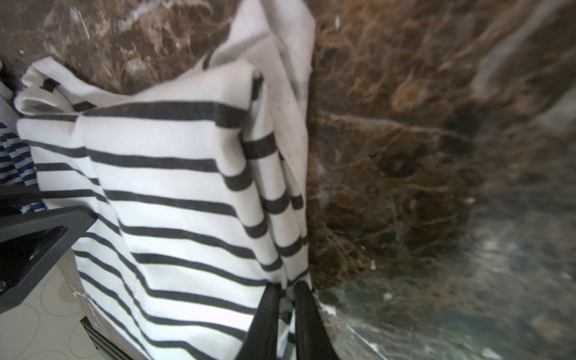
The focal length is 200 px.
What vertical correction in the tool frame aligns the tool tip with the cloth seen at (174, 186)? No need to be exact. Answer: 5 cm up
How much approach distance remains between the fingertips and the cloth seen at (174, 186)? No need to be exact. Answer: around 1 cm
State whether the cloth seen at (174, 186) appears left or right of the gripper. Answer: left
